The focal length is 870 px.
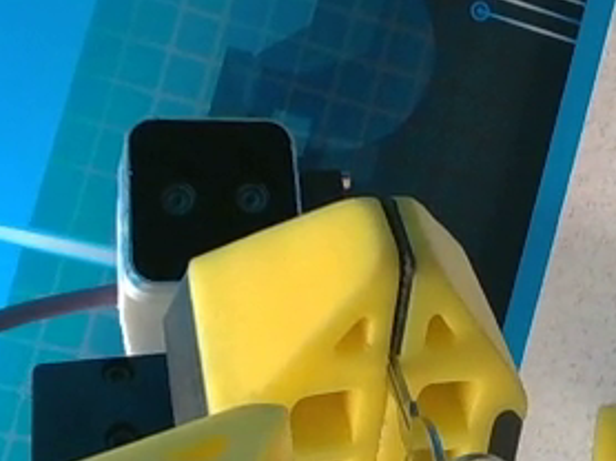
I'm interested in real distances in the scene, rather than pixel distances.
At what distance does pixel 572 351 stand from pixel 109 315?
0.37 meters

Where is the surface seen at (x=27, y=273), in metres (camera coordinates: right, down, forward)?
(-0.219, 0.031, 0.731)

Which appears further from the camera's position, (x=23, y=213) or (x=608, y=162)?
(x=23, y=213)

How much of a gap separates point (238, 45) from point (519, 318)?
1.109 feet

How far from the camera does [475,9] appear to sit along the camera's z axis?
2.483ft

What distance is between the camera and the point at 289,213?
0.722 ft

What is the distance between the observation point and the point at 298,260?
134mm

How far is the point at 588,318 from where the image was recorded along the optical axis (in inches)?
24.20

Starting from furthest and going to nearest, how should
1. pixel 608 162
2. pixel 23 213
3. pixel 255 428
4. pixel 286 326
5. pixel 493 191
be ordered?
pixel 493 191 → pixel 23 213 → pixel 608 162 → pixel 286 326 → pixel 255 428

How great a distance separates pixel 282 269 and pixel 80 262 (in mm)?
627

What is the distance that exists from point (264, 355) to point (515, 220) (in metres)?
0.68

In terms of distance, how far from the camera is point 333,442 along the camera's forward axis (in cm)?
13.4

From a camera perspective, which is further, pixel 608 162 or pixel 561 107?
pixel 561 107

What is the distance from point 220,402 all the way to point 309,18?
2.101 ft

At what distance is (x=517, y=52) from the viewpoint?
0.77 m

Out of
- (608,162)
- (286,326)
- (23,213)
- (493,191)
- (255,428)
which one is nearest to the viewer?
(255,428)

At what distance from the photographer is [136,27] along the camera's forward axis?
2.360 feet

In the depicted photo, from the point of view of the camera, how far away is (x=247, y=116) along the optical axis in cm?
74.1

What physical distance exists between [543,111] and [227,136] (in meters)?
0.61

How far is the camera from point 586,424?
0.59m

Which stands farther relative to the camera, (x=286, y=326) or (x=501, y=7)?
(x=501, y=7)

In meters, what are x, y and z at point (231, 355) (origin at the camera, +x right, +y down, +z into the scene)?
(-0.011, 0.018, 0.134)

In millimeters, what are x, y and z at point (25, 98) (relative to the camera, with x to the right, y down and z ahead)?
(-221, -107, 714)
